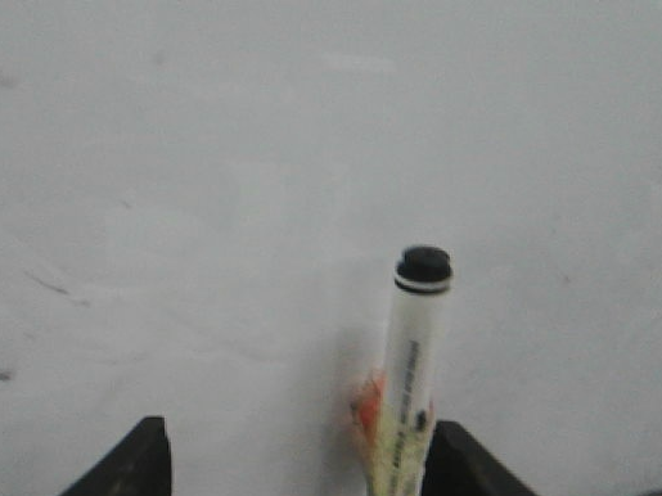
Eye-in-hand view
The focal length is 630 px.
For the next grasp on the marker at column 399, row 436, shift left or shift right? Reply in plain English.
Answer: Easy: right.
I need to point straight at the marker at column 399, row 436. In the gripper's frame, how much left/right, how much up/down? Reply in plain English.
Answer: It's 34 millimetres to the right and 51 millimetres down.
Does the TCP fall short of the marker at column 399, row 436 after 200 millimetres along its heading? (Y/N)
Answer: N
